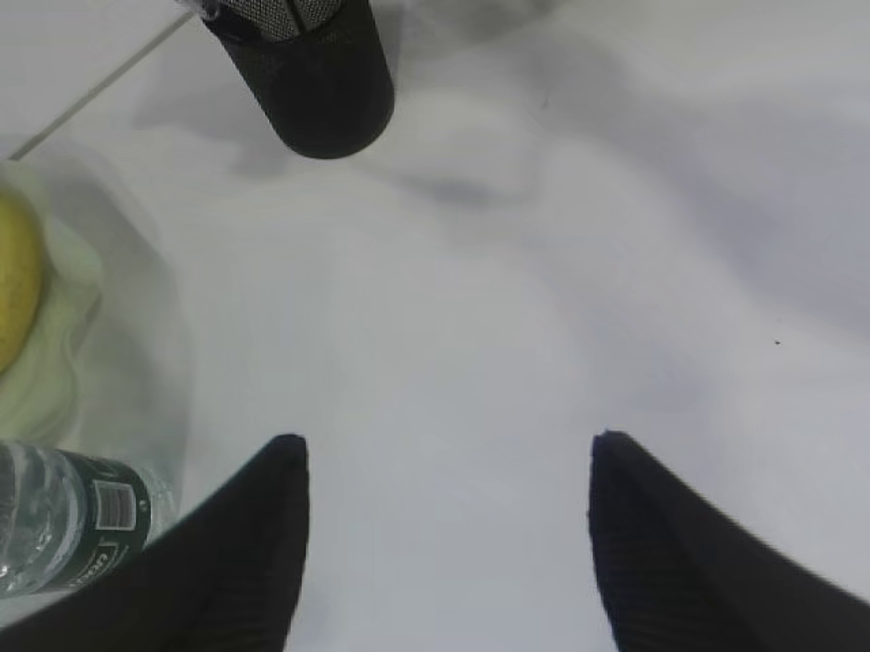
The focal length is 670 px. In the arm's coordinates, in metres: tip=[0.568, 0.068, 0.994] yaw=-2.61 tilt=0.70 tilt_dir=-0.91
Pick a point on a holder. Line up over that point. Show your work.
Holder: at (320, 68)
Going straight down, the gripper lands at: (488, 510)
Gap right in the picture ≈ -0.077 m
Gap up in the picture ≈ 0.208 m
Picture right, in the arm's axes = (cos(yaw), sin(yaw)) = (cos(-2.61), sin(-2.61)) = (-0.862, -0.507)
Picture up, in the arm's axes = (-sin(yaw), cos(yaw)) = (0.507, -0.862)
Move = gap right · picture right + gap up · picture up = -0.077 · (-0.862, -0.507) + 0.208 · (0.507, -0.862) = (0.172, -0.140) m
New position = tip + move = (0.568, 0.068) + (0.172, -0.140) = (0.740, -0.072) m
Length of the move = √(0.172² + (-0.140)²) = 0.222 m
Already lined up (within 0.02 m)? 0.222 ≥ 0.02, so no
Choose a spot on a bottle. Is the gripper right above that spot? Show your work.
Bottle: at (60, 523)
Going straight down, the gripper lands at: (488, 510)
Gap right in the picture ≈ -0.162 m
Gap up in the picture ≈ -0.007 m
Picture right, in the arm's axes = (cos(yaw), sin(yaw)) = (cos(-2.61), sin(-2.61)) = (-0.862, -0.507)
Picture up, in the arm's axes = (-sin(yaw), cos(yaw)) = (0.507, -0.862)
Move = gap right · picture right + gap up · picture up = -0.162 · (-0.862, -0.507) + (-0.007) · (0.507, -0.862) = (0.136, 0.088) m
New position = tip + move = (0.568, 0.068) + (0.136, 0.088) = (0.704, 0.156) m
Length of the move = √(0.136² + 0.088²) = 0.162 m
Lined up (within 0.02 m)? 0.162 ≥ 0.02, so no
